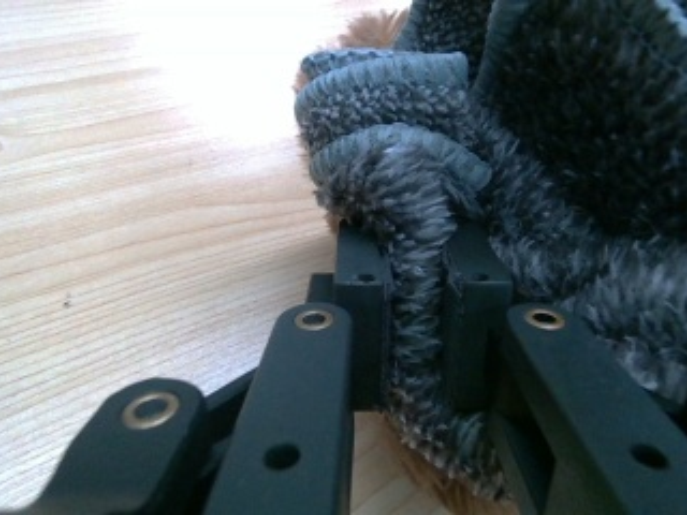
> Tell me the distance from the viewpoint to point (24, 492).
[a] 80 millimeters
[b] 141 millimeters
b
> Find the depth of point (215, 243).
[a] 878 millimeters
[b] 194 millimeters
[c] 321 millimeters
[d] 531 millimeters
b
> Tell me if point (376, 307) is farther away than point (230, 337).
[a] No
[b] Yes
a
